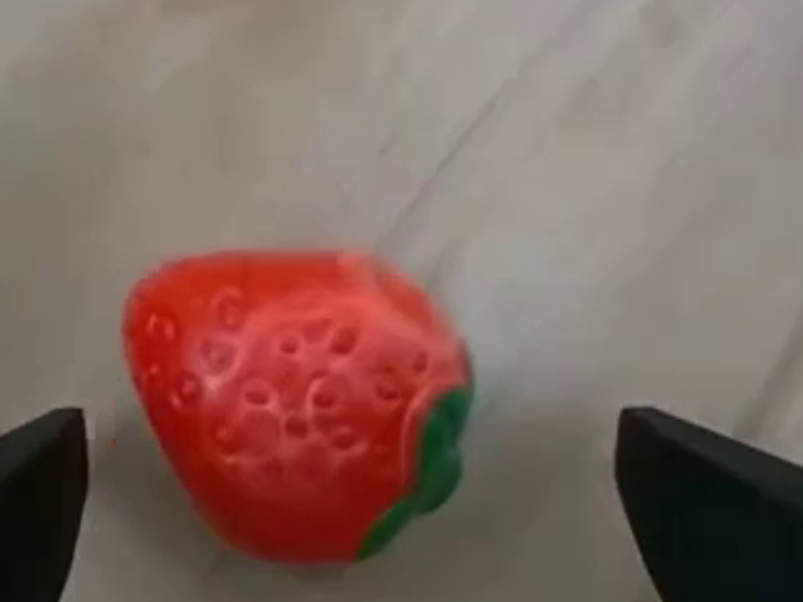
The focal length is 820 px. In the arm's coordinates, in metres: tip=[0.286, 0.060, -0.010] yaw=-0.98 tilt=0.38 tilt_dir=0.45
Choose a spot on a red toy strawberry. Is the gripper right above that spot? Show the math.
Red toy strawberry: pixel (297, 412)
Where the gripper would land: (358, 437)
Gap right in the picture ≈ -0.010 m
Gap up in the picture ≈ 0.005 m
Picture right, in the arm's axes = (cos(yaw), sin(yaw)) = (cos(-0.98), sin(-0.98)) = (0.557, -0.830)
Picture up, in the arm's axes = (-sin(yaw), cos(yaw)) = (0.830, 0.557)
Move = gap right * picture right + gap up * picture up = -0.010 * (0.557, -0.830) + 0.005 * (0.830, 0.557) = (-0.001, 0.011) m
Target = tip + move = (0.286, 0.060) + (-0.001, 0.011) = (0.285, 0.071) m
Length of the move = sqrt((-0.001)^2 + 0.011^2) = 0.011 m
Lined up (within 0.02 m)? 0.011 < 0.02, so yes
